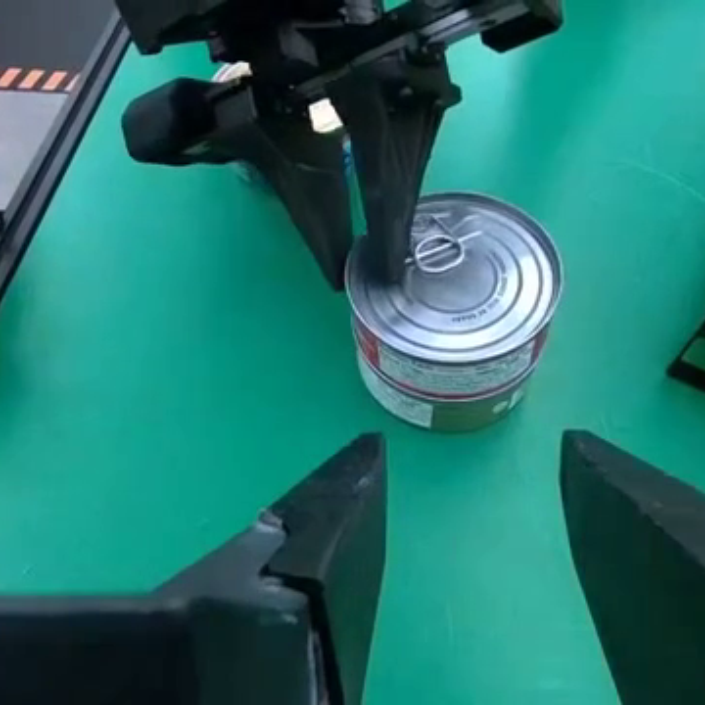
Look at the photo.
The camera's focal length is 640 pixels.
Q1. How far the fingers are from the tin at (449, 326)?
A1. 13.4 cm

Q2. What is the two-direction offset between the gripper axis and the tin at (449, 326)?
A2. right by 0.4 cm; down by 2.0 cm

